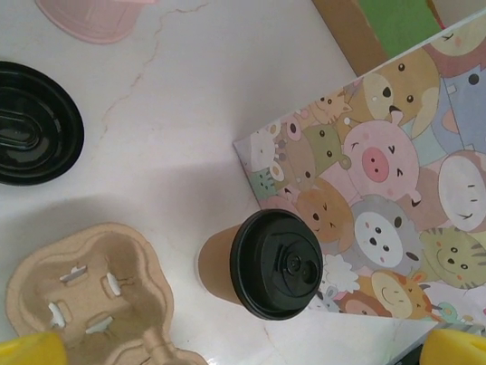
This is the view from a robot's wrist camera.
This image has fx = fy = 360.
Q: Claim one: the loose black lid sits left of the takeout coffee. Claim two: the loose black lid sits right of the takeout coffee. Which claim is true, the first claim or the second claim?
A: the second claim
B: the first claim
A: B
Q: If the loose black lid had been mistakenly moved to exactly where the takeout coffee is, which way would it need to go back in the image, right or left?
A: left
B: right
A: A
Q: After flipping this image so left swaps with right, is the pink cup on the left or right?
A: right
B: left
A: A
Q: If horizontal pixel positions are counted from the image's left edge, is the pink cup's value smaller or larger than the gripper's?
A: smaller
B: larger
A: A
